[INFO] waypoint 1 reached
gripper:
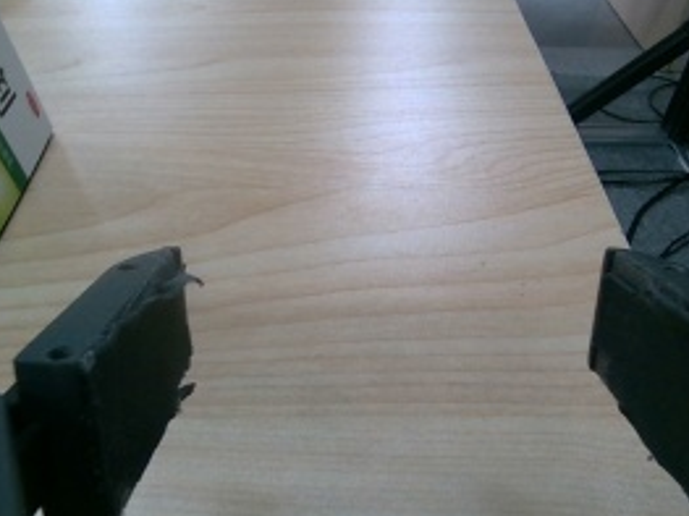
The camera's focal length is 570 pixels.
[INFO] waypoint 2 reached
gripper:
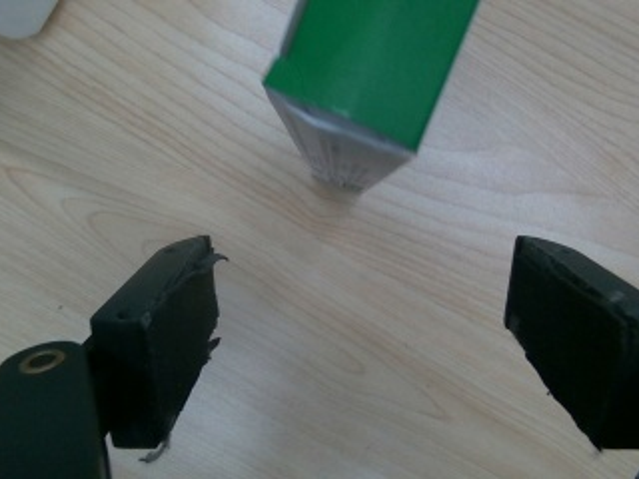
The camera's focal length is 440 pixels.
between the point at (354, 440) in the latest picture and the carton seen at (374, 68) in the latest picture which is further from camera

The point at (354, 440) in the latest picture

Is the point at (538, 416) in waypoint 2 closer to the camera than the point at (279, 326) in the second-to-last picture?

No

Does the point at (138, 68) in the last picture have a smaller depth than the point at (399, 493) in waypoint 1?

No

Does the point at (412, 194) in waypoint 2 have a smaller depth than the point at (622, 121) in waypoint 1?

Yes

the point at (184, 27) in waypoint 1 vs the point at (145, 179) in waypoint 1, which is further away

The point at (184, 27) in waypoint 1

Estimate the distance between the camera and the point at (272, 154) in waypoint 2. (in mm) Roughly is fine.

208 millimetres

